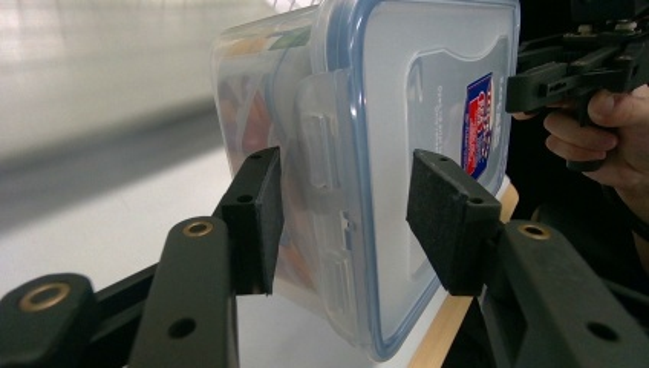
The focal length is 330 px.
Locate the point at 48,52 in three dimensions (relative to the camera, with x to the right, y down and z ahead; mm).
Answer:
(-204, -97, 244)

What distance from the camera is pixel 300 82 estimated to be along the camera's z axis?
11.0 cm

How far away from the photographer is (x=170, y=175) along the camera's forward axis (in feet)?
0.815

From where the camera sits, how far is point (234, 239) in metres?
0.083

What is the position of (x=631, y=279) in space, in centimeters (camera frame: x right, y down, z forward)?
(41.2, 12.8, 44.3)

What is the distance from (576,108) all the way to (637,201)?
0.348ft

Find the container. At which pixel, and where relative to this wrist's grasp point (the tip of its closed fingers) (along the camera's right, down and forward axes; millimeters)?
[429,100], offset (41, -42, 49)

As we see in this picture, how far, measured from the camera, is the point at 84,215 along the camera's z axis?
205 mm

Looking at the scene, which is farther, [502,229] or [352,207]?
[352,207]

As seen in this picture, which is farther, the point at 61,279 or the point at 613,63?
the point at 613,63

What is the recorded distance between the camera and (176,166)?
10.05 inches

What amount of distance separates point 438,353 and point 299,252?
0.193 metres

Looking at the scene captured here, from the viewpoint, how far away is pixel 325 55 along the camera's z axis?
0.324 feet

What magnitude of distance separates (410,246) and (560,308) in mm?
111

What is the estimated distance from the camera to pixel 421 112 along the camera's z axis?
0.504ft

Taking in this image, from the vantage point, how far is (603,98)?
0.708 feet

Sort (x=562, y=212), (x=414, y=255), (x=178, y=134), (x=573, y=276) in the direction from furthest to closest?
(x=562, y=212) > (x=178, y=134) > (x=414, y=255) > (x=573, y=276)

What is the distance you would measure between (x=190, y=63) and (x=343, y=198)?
0.261m
